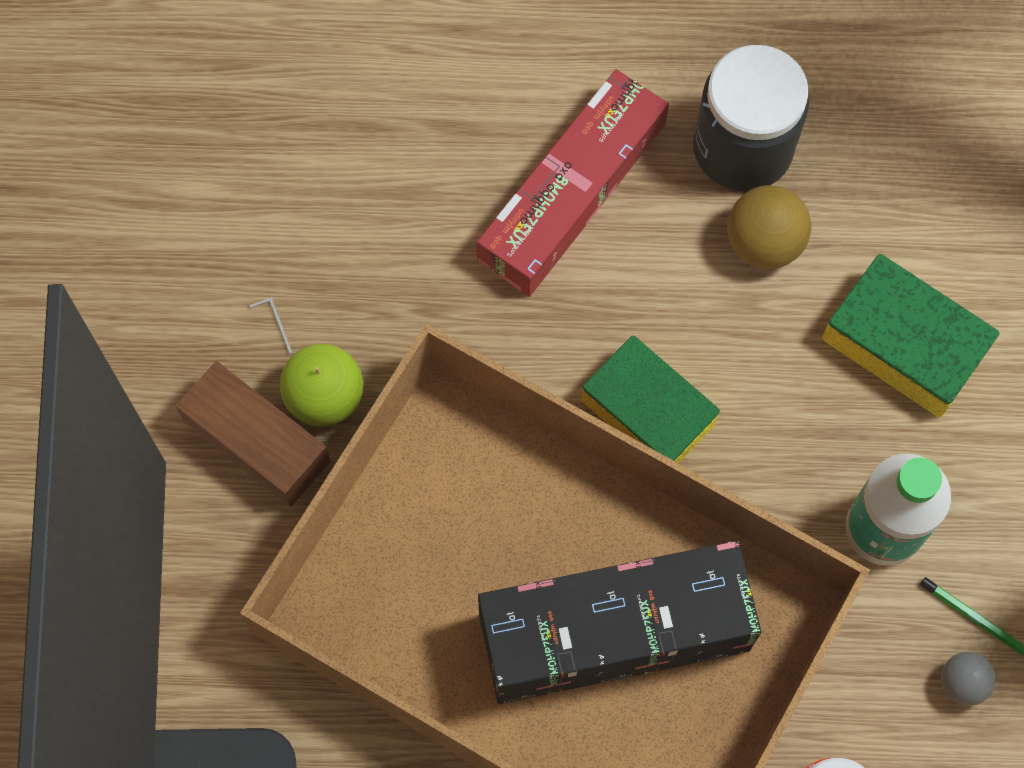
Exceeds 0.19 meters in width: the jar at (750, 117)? No
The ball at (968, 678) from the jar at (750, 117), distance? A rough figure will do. 0.5 meters
